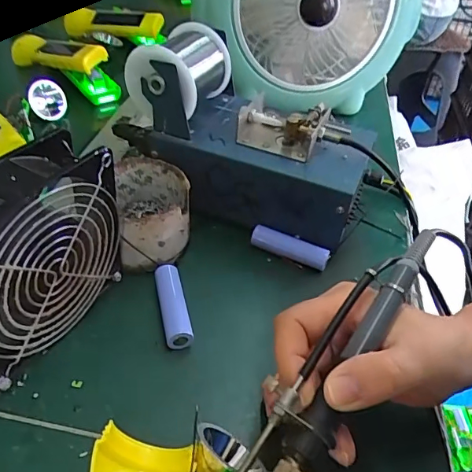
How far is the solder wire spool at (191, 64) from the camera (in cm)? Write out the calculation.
Endpoints: (123, 72), (231, 72)
Physical size ≈ 8.9 cm
Size in pixels = 231 - 123 = 108 px
Focal length ≈ 470 px
Distance from the camera = focal length * physical size / size in pixels = 470 * 8.9 / 108 = 38.7 cm
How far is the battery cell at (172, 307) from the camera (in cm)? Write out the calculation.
Endpoints: (164, 264), (181, 349)
Physical size ≈ 6.2 cm
Size in pixels = sqrt((181 - 164)^2 + (349 - 264)^2) = 87 px
Distance from the camera = focal length * physical size / size in pixels = 470 * 6.2 / 87 = 33.5 cm
